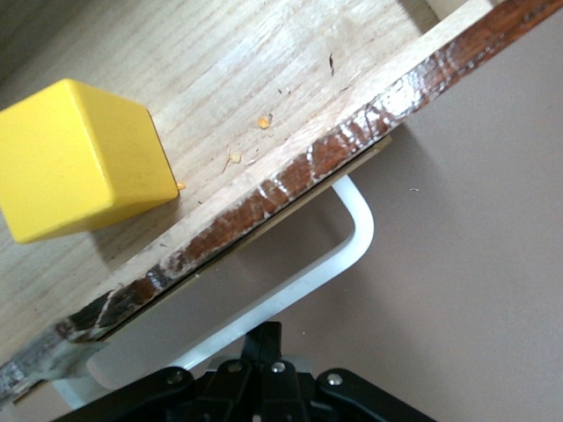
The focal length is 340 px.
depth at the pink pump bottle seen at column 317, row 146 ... Not visible.
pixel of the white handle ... column 352, row 237
